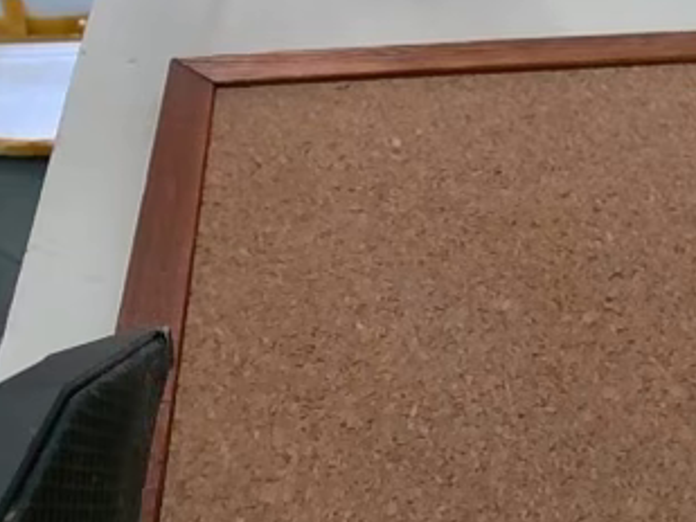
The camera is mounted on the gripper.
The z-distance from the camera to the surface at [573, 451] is 20.3 centimeters.
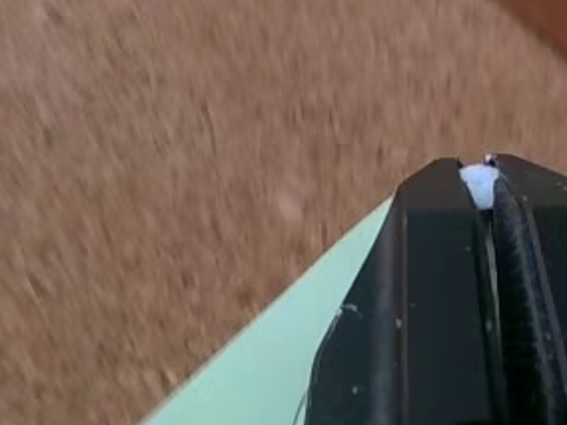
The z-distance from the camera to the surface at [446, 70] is 14.6 centimeters.
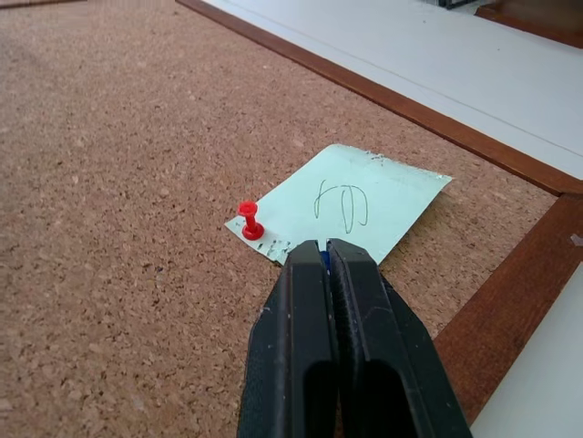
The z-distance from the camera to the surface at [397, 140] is 17.4 centimeters.
